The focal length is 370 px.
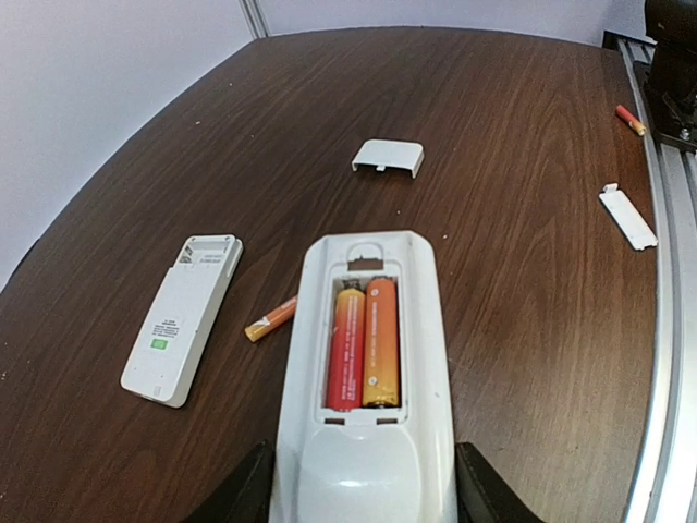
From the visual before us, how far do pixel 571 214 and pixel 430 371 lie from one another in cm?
20.5

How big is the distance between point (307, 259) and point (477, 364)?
0.382 feet

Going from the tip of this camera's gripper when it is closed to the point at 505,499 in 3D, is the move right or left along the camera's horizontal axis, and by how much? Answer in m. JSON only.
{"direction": "right", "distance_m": 0.030}

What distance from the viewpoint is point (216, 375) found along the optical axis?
221 mm

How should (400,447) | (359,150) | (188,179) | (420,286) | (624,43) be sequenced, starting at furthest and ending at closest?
(624,43), (188,179), (359,150), (420,286), (400,447)

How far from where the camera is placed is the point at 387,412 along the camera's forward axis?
0.294 ft

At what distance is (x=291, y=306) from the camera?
9.04 inches

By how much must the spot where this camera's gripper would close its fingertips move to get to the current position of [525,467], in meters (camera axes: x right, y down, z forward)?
(0.083, 0.045, 0.061)

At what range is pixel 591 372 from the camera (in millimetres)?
172

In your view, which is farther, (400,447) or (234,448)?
(234,448)

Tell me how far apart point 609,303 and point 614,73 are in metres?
0.356

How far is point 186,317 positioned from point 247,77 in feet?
1.474

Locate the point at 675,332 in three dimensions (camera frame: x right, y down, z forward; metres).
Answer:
(0.198, 0.038, 0.168)

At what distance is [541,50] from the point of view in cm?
39.9

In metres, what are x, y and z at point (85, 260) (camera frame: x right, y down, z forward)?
(-0.308, -0.013, 0.335)

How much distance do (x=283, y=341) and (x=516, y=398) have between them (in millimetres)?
143

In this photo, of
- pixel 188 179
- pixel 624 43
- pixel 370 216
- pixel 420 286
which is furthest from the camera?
pixel 624 43

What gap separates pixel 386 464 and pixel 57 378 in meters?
0.333

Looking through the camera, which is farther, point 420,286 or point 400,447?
point 420,286

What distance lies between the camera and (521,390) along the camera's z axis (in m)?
0.177

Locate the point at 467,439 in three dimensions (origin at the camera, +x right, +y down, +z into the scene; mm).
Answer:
(56, 86, 170)

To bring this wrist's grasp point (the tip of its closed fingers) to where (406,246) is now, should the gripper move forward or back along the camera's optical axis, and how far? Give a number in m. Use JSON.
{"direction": "forward", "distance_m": 0.038}

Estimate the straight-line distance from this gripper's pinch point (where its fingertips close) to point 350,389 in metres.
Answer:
0.022

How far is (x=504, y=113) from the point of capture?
32.1 centimetres

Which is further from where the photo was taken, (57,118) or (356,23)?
(356,23)

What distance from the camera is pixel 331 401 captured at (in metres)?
0.094

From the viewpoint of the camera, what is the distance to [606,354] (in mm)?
175
